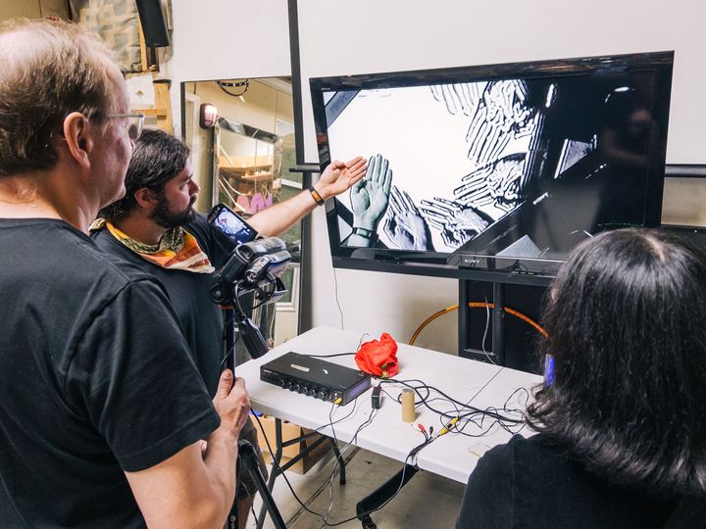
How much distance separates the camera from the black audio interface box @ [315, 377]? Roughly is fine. About 2.0 m
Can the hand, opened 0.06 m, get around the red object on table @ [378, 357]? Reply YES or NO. NO
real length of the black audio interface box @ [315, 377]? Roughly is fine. About 0.3 m
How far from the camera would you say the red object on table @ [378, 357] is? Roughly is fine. About 2.1 m
